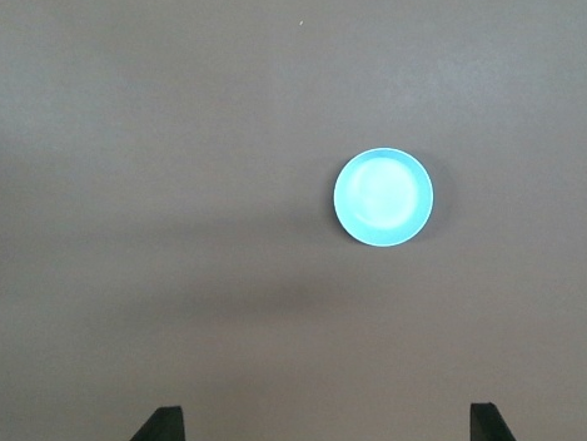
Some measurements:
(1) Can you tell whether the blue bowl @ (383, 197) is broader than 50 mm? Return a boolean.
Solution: true
